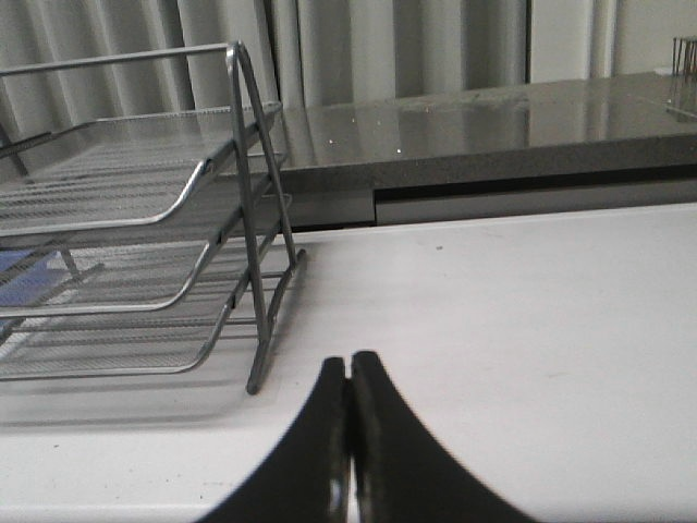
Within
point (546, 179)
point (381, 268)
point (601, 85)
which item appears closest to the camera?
point (381, 268)

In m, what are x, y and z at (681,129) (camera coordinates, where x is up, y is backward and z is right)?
(0.155, -0.702, 0.436)

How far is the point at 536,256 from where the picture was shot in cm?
61.7

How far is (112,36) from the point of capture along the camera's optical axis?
1246mm

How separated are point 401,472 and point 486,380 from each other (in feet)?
1.245

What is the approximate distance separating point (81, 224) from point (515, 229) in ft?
1.679

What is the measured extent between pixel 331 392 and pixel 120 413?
15.94 inches

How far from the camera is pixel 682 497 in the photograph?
12.35 inches

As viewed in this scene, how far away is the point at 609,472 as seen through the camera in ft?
1.100

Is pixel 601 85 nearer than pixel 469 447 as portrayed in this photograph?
No

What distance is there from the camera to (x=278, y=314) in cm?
56.4

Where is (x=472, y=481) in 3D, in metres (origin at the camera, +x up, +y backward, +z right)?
(-0.029, -0.068, 0.016)

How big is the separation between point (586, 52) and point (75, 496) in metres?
1.199

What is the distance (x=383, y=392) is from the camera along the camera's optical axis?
0.307 feet

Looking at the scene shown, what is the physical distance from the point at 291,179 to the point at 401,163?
0.500ft

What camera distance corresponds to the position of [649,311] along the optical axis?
1.617ft

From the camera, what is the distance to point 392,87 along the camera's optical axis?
1.242 metres

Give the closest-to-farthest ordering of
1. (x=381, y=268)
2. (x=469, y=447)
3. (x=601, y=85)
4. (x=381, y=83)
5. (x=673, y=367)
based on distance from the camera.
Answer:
(x=469, y=447) → (x=673, y=367) → (x=381, y=268) → (x=601, y=85) → (x=381, y=83)

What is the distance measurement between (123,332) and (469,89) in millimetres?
980

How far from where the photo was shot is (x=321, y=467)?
0.072 metres

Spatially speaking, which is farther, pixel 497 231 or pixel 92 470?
pixel 497 231

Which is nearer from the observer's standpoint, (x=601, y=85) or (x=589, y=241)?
(x=589, y=241)

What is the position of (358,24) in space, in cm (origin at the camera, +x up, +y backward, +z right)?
(51.3, -123.3, 3.2)
